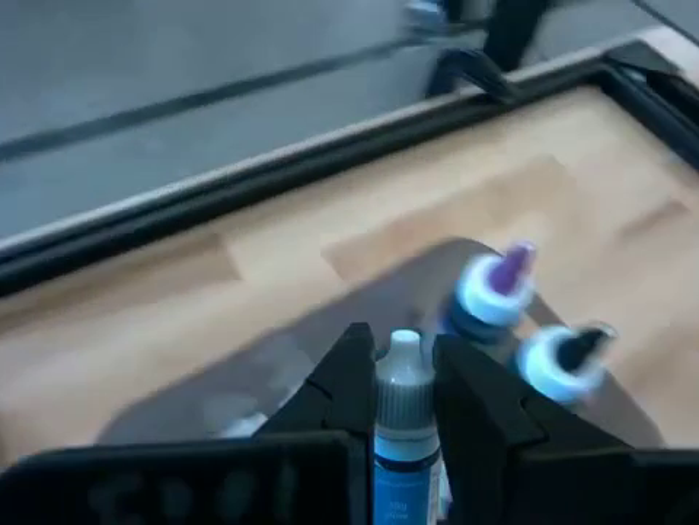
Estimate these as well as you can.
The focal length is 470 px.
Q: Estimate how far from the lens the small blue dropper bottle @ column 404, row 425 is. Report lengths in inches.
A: 3.4 in
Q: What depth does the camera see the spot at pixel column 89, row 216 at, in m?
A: 0.299 m
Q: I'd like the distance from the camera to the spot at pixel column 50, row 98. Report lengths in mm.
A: 1595 mm
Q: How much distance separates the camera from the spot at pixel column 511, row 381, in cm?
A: 7.6 cm
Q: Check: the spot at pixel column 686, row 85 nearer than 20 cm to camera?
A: no
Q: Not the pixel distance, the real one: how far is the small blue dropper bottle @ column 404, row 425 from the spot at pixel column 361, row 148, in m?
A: 0.292 m
